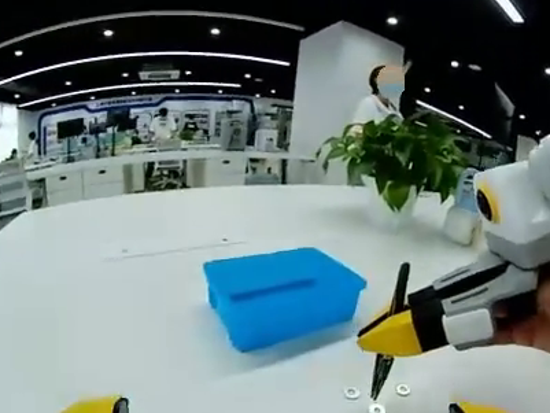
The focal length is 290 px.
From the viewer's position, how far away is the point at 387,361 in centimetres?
18.1

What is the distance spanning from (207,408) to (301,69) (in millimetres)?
3704

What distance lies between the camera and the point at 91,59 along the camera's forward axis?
11.231 feet

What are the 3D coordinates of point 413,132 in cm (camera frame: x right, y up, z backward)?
(34.3, 20.1, -66.2)

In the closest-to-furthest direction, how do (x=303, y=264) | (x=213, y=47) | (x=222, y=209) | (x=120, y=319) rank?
(x=120, y=319)
(x=303, y=264)
(x=222, y=209)
(x=213, y=47)

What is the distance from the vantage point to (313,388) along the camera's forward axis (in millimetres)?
222

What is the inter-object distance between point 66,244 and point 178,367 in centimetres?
45.4

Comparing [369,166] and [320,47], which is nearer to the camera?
[369,166]

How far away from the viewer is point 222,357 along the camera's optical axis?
0.844 feet

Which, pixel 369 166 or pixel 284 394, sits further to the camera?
pixel 369 166

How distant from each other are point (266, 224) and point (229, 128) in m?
2.633

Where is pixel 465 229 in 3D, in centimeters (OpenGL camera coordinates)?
(49.6, -4.0, -64.0)

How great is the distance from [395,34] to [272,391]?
4.009 m

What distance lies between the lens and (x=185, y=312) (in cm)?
32.8

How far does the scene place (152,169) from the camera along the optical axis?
4.469 metres

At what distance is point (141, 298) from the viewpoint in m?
0.347

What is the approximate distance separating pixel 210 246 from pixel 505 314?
484mm

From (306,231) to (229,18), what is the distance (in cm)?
393.8

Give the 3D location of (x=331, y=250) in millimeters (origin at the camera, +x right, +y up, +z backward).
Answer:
(109, -84, -551)

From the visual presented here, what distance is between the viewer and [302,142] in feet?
11.167

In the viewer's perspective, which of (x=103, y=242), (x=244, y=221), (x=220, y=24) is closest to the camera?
(x=103, y=242)

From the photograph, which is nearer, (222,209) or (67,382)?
(67,382)

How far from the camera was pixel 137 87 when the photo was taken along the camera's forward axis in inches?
179.51
